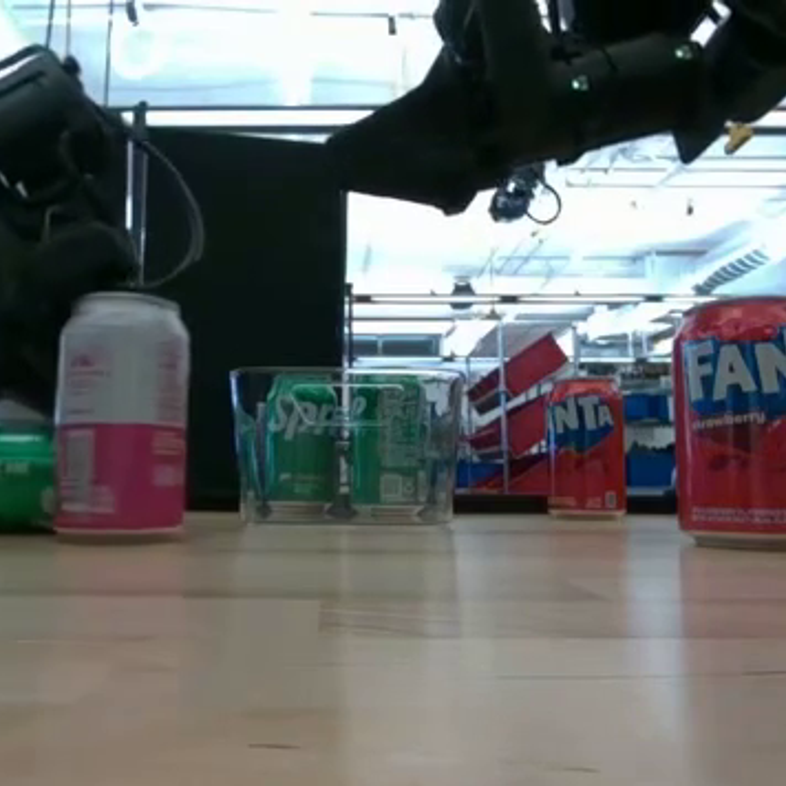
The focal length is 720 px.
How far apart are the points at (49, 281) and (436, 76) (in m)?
0.219
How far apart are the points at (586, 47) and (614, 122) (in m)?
0.043
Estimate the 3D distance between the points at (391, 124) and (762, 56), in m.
0.199
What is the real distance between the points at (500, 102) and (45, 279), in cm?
23.0
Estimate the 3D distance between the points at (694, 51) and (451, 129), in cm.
13.8
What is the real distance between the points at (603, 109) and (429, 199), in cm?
10.9
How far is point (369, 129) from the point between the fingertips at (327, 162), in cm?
3.9
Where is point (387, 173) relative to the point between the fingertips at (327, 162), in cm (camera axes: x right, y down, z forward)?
3.6, -0.1, 2.5
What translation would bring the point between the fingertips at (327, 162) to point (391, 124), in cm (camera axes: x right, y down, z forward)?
3.3, -0.8, -3.5
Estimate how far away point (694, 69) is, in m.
0.381
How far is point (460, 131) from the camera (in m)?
0.358
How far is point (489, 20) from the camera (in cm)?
31.5
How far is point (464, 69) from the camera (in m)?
0.352
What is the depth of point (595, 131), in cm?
38.5
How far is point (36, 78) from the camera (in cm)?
44.9
